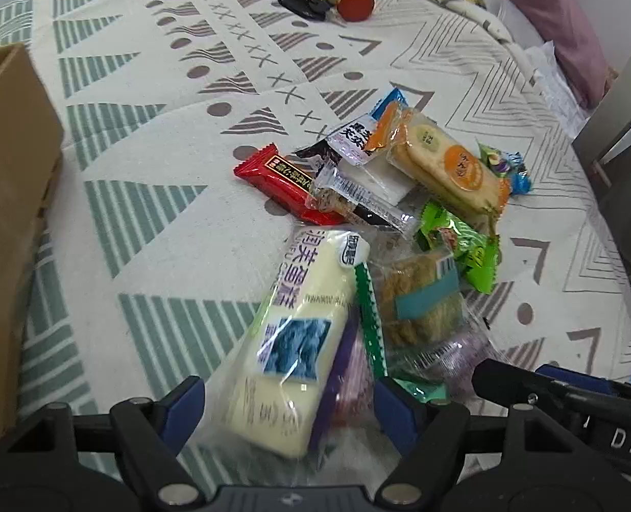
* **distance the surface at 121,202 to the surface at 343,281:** 0.140 m.
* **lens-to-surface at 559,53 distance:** 0.432 m.
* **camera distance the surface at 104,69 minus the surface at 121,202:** 0.049 m.
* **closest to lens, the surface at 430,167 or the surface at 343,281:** The surface at 343,281.
